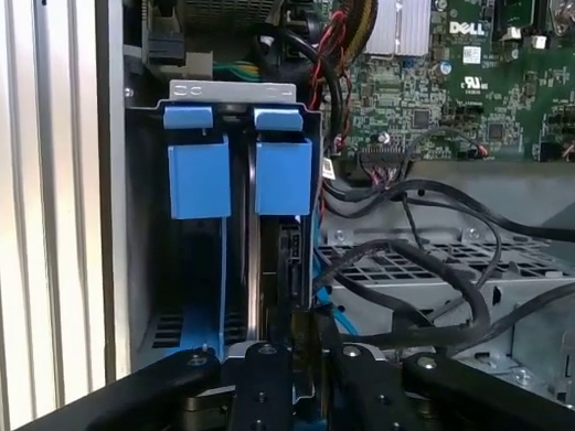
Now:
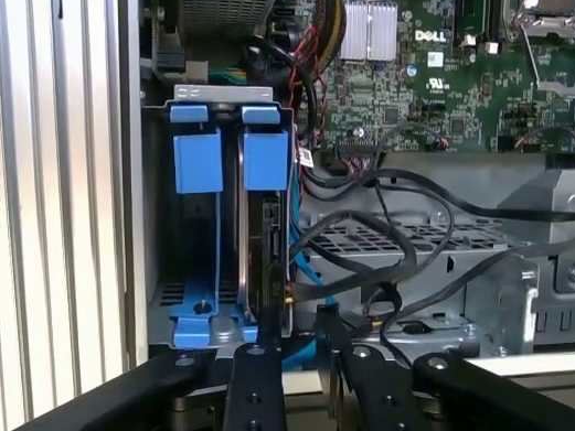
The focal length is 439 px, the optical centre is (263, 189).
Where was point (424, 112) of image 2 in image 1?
[458, 116]
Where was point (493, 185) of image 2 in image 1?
[535, 198]
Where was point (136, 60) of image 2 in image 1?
[118, 48]
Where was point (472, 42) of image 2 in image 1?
[517, 35]
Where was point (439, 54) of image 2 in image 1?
[476, 49]
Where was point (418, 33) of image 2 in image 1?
[453, 25]
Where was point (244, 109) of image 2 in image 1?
[257, 112]
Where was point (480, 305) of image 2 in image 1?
[533, 346]
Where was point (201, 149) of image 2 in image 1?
[204, 162]
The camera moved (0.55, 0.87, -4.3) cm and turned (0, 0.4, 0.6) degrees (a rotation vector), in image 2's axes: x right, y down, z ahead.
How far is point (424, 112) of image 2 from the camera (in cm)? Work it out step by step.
Match in image 1: (458, 116)
Lens distortion: small
Without the rotation = (458, 116) rotated by (0, -0.4, -0.6) degrees = (454, 114)
Parallax in x = 454 - 424 = 30 px
Pixels from centre = 454 - 263 = 191 px
Depth = (focal length · move right - pixels from centre · move ahead) / parallax = (439 · 0.55 - 191 · (-4.3)) / 30 = (241.45 - (-821.3)) / 30 = 1062.75 / 30 = 35.4 cm
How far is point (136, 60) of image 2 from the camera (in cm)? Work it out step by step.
Match in image 1: (118, 48)
Lens distortion: small
Without the rotation = (118, 48) rotated by (0, -0.4, -0.6) degrees = (113, 49)
Parallax in x = 113 - 136 = -23 px
Pixels from centre = 113 - 263 = -150 px
Depth = (focal length · move right - pixels from centre · move ahead) / parallax = (439 · 0.55 - (-150) · (-4.3)) / (-23) = (241.45 - 645) / (-23) = -403.55 / (-23) = 17.5 cm
